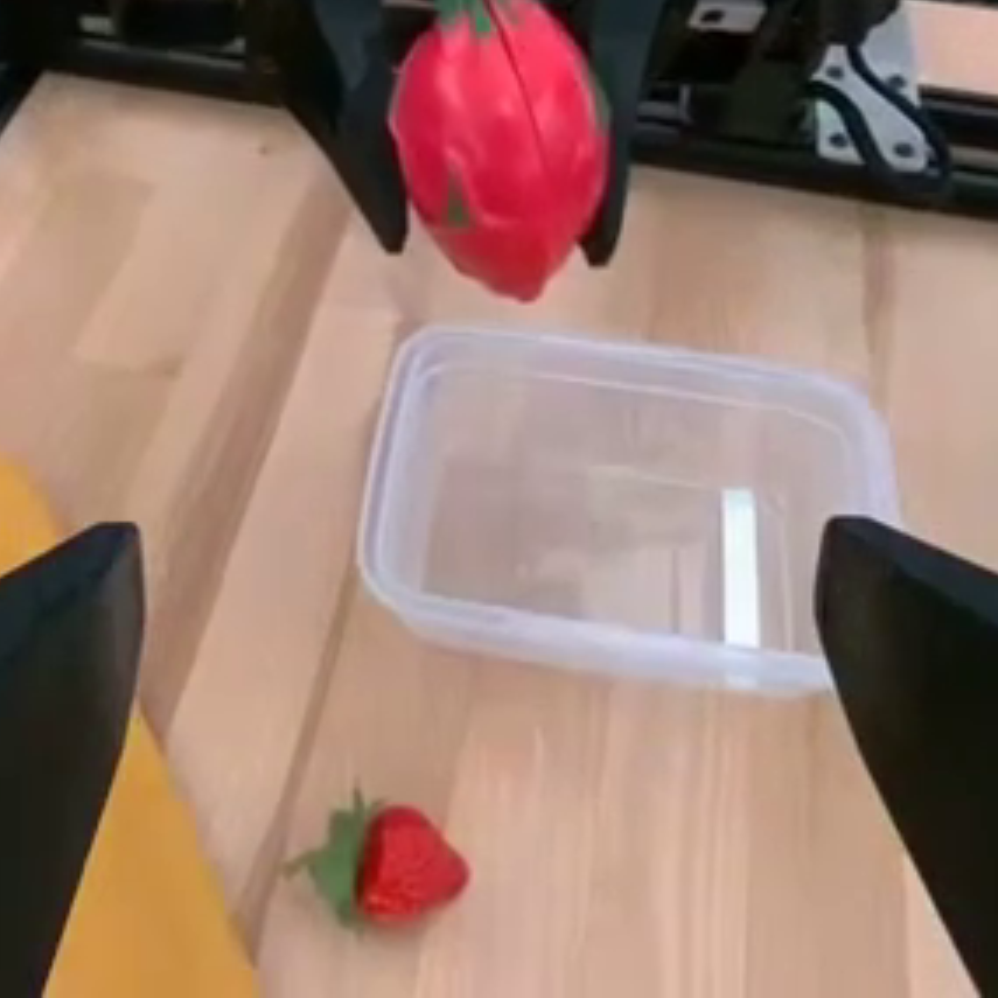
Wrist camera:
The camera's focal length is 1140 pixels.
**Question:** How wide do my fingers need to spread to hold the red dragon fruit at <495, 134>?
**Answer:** 0.052 meters

